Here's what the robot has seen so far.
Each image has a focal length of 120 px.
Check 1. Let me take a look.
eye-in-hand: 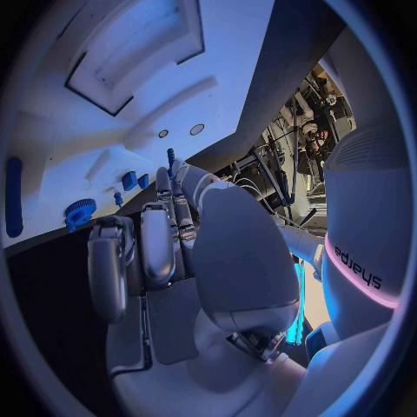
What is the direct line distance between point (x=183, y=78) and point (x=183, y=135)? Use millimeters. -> It's about 80 millimeters.
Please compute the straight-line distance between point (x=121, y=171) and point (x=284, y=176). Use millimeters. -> Around 740 millimeters, point to point.
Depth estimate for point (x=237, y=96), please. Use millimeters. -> I'd say 129 millimeters.
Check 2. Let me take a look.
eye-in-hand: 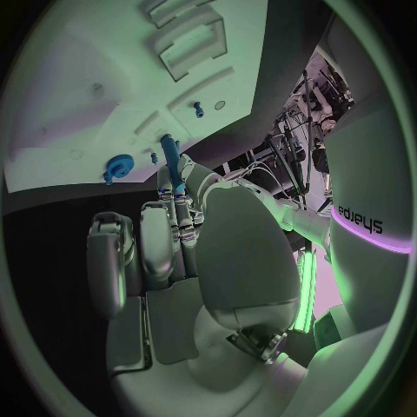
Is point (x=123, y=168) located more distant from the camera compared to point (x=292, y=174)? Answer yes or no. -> no
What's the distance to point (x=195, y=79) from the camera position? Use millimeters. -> It's 126 millimeters away.
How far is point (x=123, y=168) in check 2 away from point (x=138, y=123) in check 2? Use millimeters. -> About 95 millimeters, straight-line.
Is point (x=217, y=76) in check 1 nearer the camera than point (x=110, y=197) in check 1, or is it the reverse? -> Point (x=217, y=76) in check 1, I think.
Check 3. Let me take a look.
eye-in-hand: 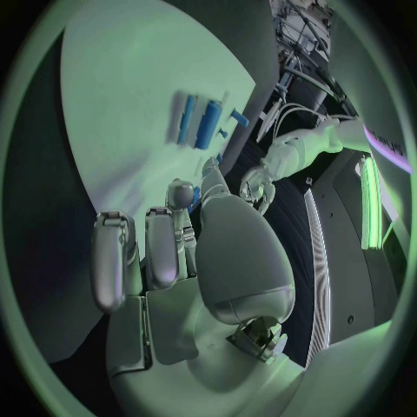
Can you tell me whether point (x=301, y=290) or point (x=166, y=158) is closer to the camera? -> The closer one is point (x=166, y=158).
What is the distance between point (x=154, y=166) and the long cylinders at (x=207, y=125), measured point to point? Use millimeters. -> Estimated: 87 millimeters.
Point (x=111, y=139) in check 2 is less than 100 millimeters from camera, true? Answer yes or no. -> no
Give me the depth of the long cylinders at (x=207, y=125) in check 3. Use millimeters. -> I'd say 151 millimeters.
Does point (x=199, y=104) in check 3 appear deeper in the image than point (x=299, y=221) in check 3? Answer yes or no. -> no
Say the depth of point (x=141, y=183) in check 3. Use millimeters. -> It's roughly 146 millimeters from the lens.
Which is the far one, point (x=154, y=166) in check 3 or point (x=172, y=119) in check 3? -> Point (x=154, y=166) in check 3 is farther.
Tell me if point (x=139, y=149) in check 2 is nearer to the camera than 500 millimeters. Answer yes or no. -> yes
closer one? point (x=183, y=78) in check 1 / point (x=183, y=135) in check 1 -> Point (x=183, y=78) in check 1 is closer to the camera.
